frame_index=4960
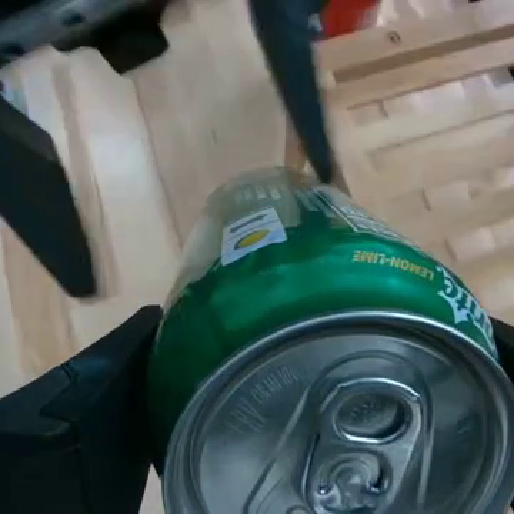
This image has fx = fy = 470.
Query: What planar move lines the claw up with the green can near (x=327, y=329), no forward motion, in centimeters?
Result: left by 0.4; up by 2.4
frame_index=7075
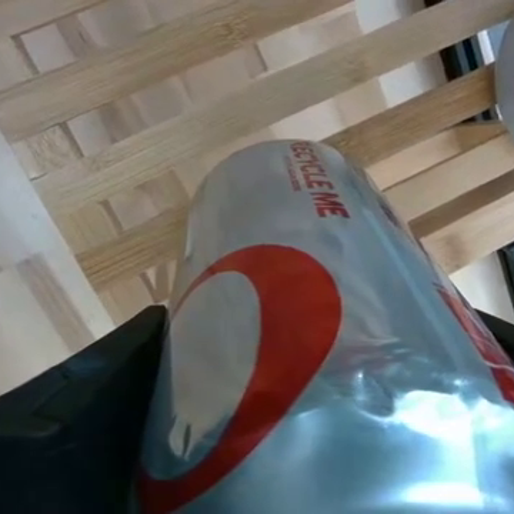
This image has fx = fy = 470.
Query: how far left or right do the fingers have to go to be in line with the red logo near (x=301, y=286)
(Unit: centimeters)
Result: left by 0.8
